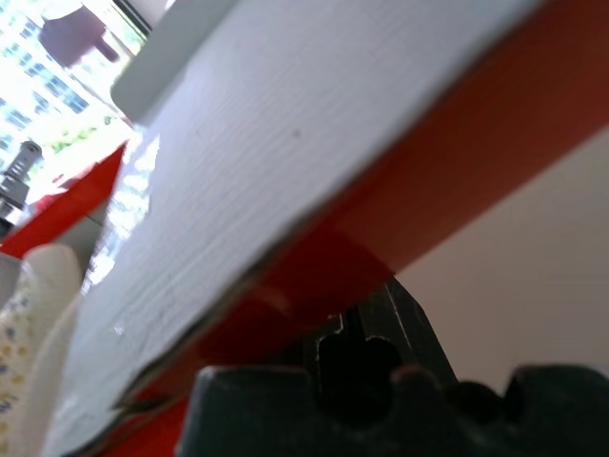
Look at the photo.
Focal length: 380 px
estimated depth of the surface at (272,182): 8.2 cm
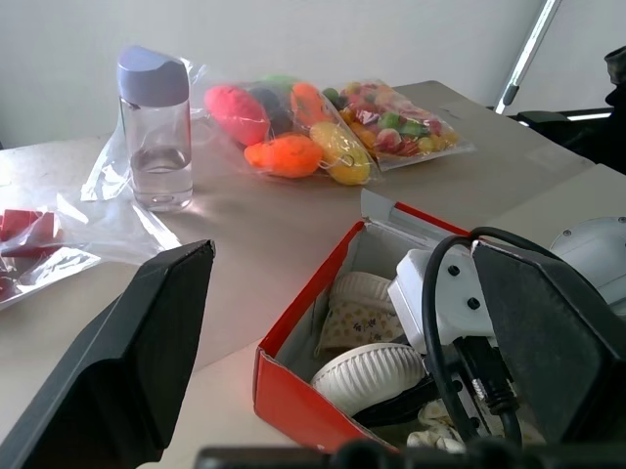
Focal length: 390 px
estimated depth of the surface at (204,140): 40.4 cm
